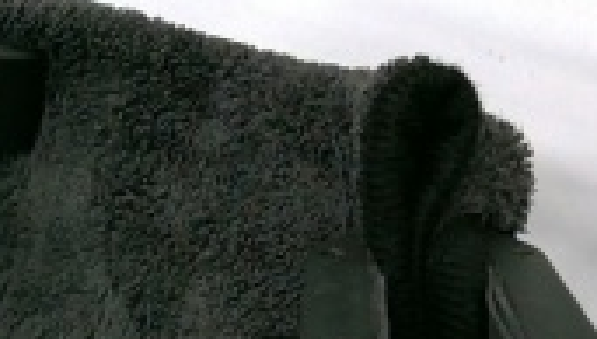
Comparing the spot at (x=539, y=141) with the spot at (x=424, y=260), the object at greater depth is the spot at (x=539, y=141).
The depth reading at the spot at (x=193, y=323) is one hundred thirty-nine millimetres.
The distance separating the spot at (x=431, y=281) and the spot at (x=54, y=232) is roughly ninety-nine millimetres.
